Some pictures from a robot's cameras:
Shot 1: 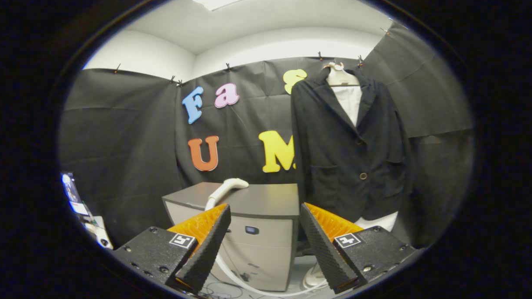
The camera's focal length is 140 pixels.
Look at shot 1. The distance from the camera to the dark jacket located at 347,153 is 43.3 centimetres.
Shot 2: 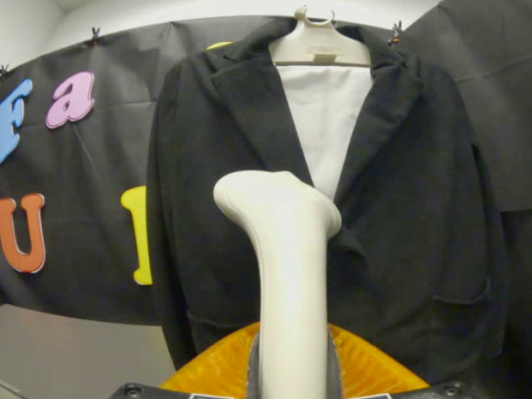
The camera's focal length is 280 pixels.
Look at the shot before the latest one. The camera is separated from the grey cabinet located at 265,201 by 45.7 centimetres.
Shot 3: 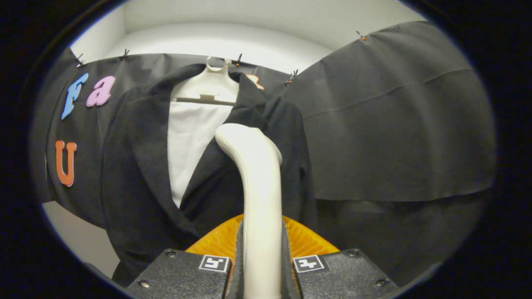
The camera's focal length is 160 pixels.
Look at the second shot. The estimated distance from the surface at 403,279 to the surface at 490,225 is 16.4 centimetres.
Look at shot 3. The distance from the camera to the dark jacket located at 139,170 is 16.6 centimetres.
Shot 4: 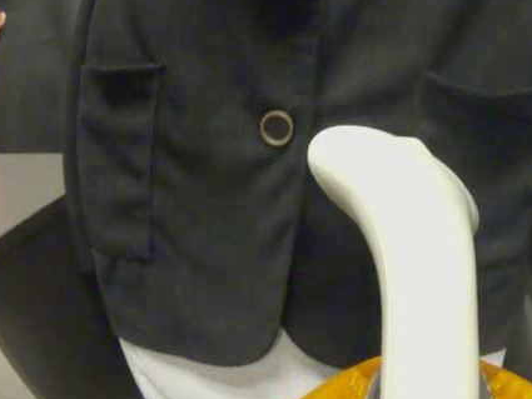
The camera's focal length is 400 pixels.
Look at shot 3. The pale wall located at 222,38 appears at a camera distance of 81.6 centimetres.
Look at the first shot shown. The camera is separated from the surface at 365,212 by 38.5 centimetres.
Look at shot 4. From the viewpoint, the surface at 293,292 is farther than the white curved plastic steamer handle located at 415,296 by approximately 18.1 centimetres.
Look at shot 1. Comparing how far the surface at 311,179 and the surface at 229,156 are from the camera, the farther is the surface at 229,156.
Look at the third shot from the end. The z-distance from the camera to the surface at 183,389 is 7.0 centimetres.
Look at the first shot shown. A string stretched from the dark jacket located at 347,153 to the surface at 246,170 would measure 73.9 centimetres.
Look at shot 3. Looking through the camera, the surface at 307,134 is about 69.0 centimetres away.
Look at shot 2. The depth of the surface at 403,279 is 25.0 centimetres.
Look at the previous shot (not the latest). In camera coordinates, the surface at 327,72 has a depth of 61.1 centimetres.
